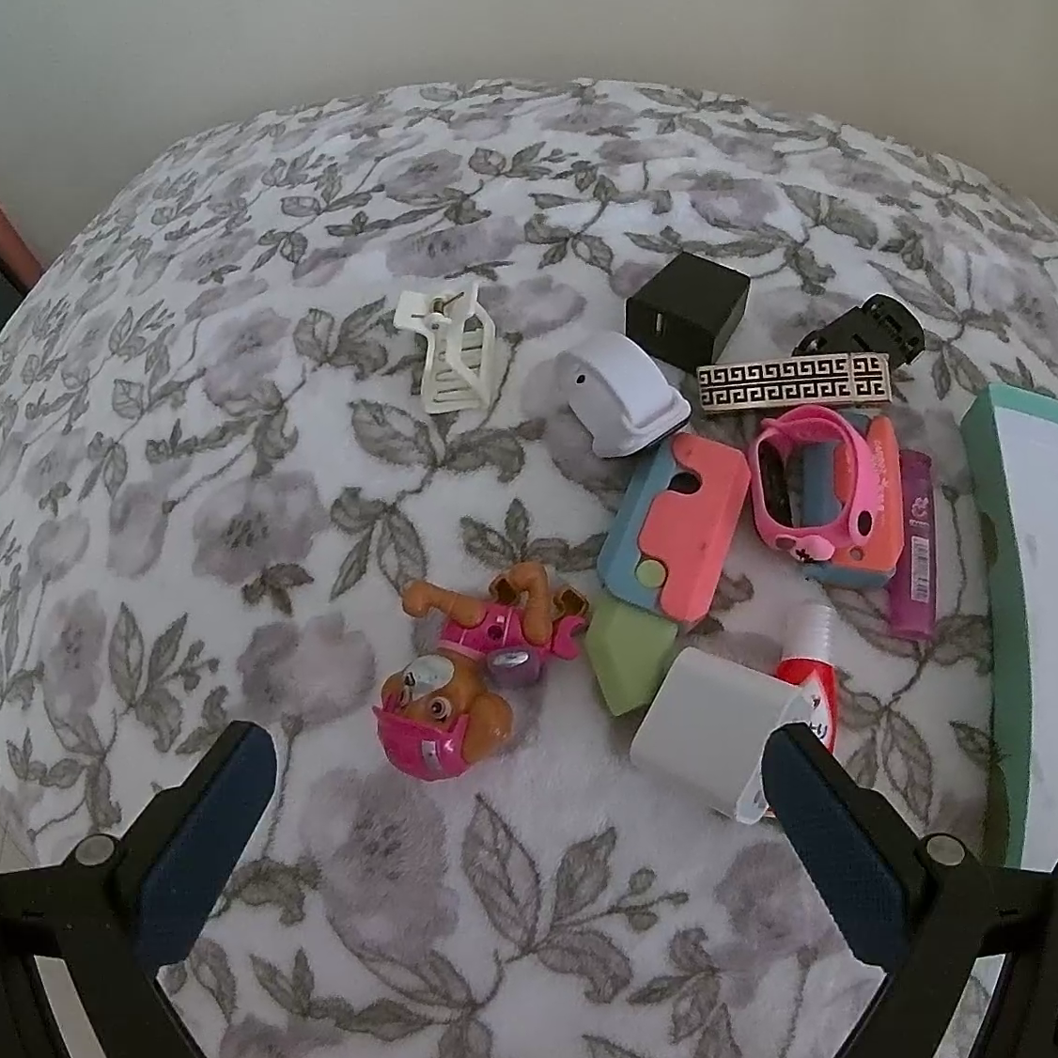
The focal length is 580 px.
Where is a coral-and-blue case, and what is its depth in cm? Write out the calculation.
Pixel: (668, 527)
Endpoints: (620, 504), (730, 545)
Apparent size = √((730 - 620)² + (545 - 504)²) = 117 px
Real size ≈ 4.2 cm
Depth = focal length × real size / apparent size = 580 × 4.2 / 117 = 20.8 cm
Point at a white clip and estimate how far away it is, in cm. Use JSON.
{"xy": [447, 349], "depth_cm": 22.2}
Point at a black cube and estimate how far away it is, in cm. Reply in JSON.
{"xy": [687, 306], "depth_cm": 21.7}
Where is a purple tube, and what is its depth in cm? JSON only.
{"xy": [914, 546], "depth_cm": 18.2}
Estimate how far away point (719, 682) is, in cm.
15.9
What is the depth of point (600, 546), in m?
0.214
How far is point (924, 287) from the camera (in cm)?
23.9
